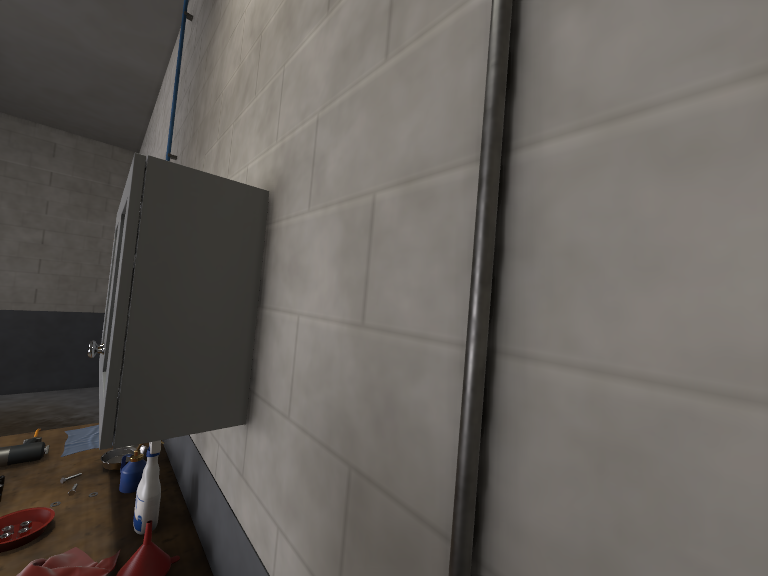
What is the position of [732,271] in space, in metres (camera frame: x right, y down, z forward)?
(0.217, -0.010, 0.199)

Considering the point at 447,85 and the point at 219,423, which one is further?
the point at 219,423

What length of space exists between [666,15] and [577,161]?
109mm

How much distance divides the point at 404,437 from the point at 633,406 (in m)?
0.241

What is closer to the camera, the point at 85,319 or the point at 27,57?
the point at 27,57

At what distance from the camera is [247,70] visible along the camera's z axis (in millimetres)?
1023

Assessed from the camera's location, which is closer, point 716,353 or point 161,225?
point 716,353

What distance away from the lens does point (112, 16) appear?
2.417 meters

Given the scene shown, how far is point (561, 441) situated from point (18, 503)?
5.259ft

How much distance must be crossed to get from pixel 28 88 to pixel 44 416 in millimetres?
3627

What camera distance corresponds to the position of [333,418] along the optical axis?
50.1 centimetres

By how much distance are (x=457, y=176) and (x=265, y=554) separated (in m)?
0.772

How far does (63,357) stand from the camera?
4.491m

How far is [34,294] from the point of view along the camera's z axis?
14.084ft

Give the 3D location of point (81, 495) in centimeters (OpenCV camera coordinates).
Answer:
(-101.6, 69.7, 107.4)

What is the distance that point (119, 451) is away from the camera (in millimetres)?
1316

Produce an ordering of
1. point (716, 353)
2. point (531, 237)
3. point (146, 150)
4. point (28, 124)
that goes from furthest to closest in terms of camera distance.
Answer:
1. point (28, 124)
2. point (146, 150)
3. point (531, 237)
4. point (716, 353)

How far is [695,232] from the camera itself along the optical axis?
0.214 m

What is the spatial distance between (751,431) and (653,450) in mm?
52

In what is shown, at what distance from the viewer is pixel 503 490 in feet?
0.962

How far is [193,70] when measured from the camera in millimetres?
1819

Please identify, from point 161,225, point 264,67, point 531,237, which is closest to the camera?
point 531,237

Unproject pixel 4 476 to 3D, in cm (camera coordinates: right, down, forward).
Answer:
(-128.0, 63.6, 107.9)
